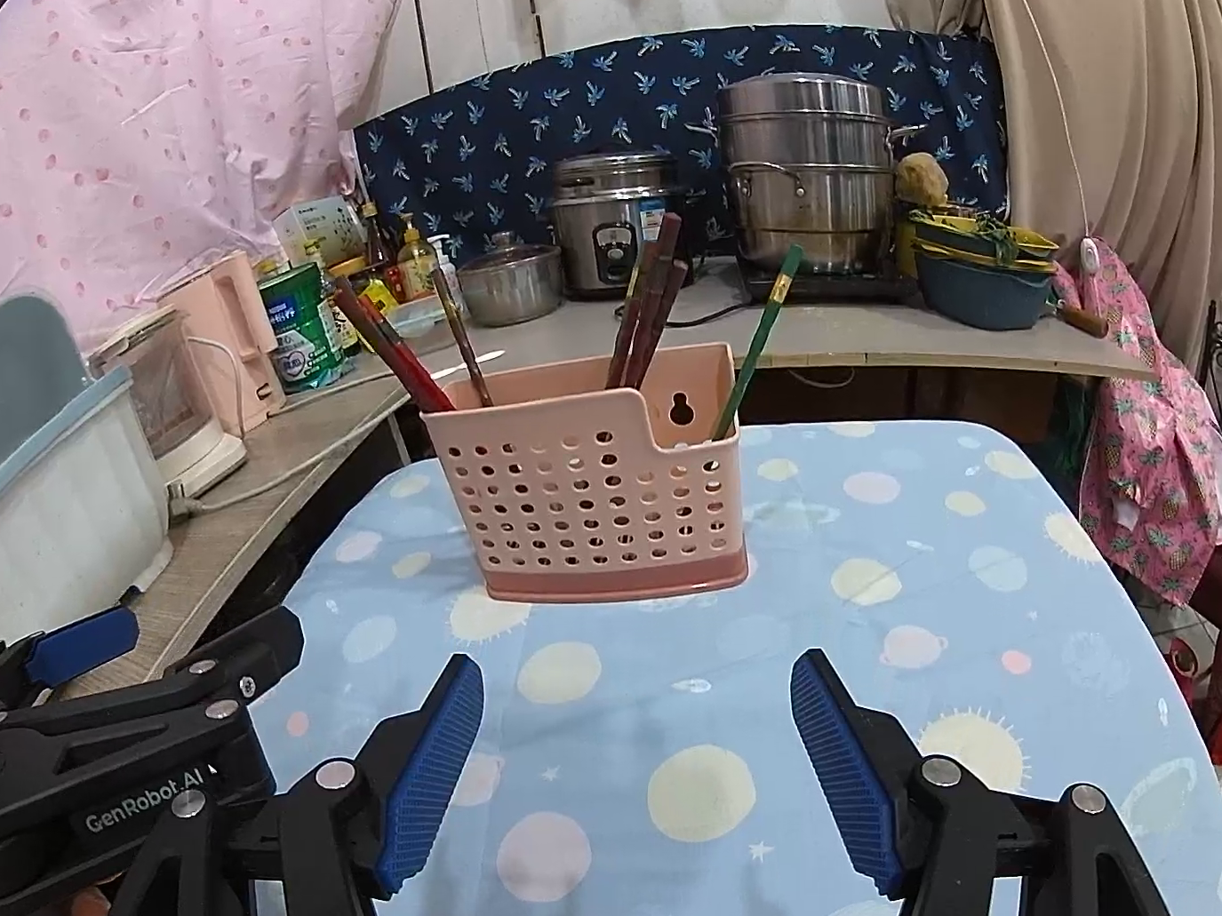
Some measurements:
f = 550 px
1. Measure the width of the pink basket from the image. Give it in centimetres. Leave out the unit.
17.7
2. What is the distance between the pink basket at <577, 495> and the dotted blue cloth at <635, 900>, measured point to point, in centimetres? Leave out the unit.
22.2
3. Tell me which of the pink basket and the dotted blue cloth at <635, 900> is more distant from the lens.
pink basket
